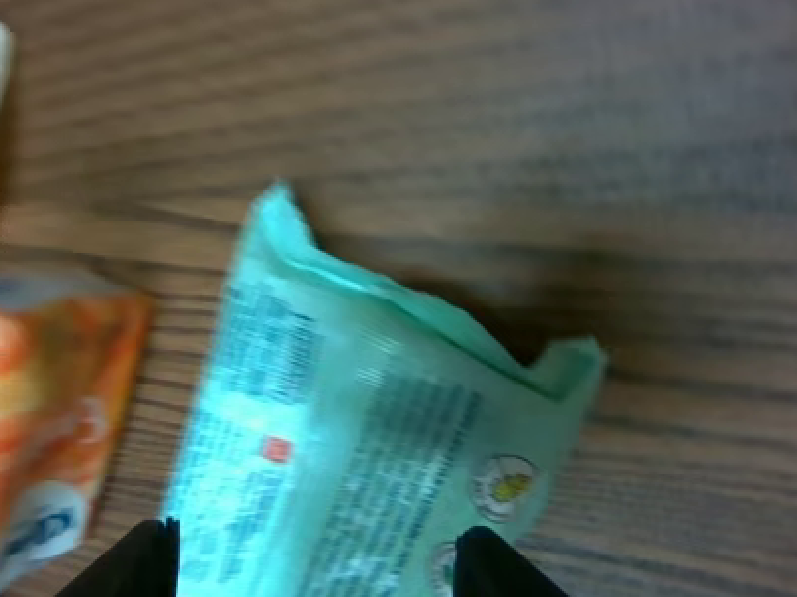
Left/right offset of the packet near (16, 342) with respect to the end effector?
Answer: 0.057 metres to the left
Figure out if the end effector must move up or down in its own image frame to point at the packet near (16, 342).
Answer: up
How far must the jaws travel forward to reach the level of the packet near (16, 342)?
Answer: 0.036 metres
